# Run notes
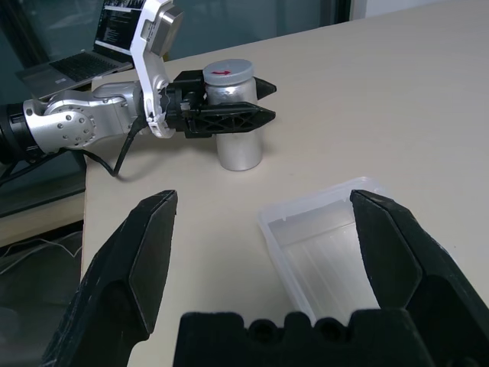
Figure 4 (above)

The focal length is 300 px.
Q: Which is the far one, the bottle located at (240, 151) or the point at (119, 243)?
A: bottle located at (240, 151)
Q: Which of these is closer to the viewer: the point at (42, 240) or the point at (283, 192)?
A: point at (283, 192)
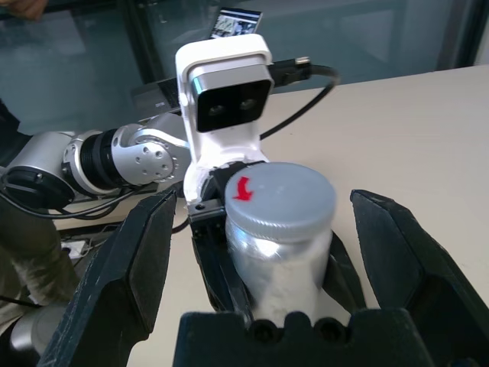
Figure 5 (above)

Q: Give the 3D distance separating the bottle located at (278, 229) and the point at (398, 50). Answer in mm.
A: 1339
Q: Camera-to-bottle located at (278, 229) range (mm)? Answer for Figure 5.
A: 121
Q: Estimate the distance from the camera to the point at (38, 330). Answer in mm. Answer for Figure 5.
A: 424
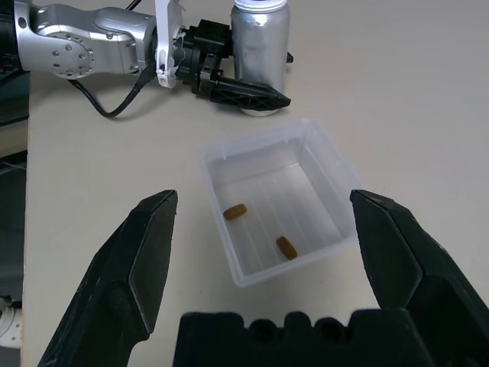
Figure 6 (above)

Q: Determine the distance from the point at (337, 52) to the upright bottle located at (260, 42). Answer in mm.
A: 173
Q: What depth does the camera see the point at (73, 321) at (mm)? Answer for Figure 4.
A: 64
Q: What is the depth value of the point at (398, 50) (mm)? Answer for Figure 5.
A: 1178
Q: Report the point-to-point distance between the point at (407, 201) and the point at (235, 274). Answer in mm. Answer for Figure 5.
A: 303
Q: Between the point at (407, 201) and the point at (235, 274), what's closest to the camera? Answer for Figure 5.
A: point at (235, 274)
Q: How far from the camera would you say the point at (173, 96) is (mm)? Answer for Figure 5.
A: 793
